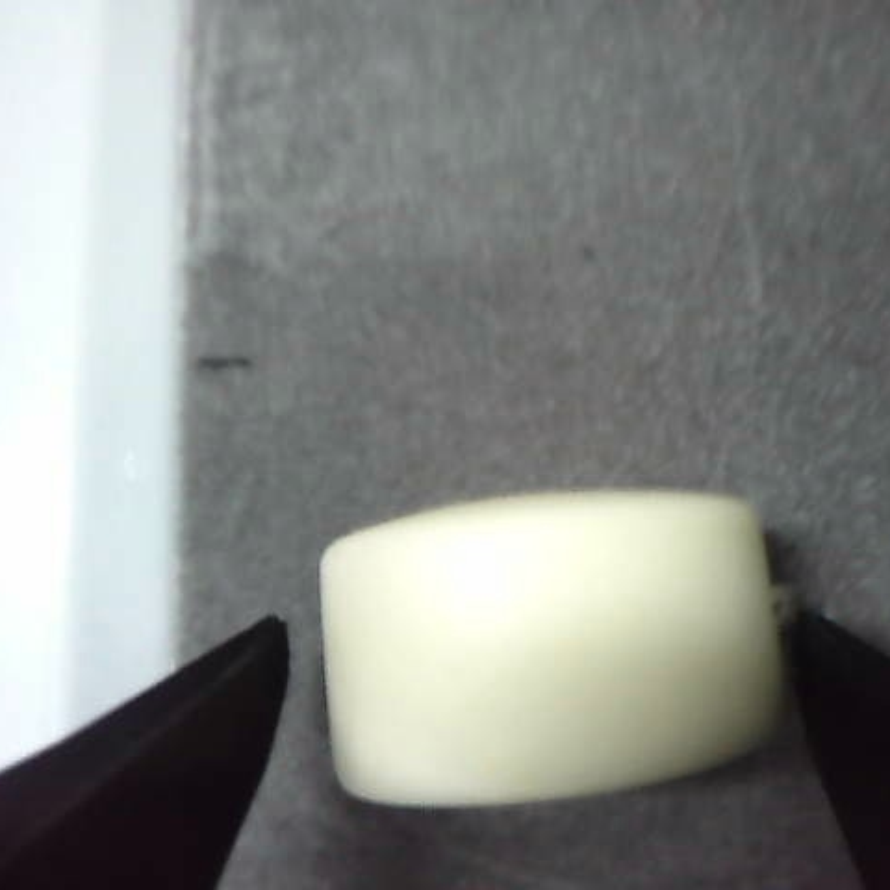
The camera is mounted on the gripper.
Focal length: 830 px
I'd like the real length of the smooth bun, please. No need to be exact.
6cm
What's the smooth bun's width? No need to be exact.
3cm
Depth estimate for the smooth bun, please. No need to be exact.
9cm
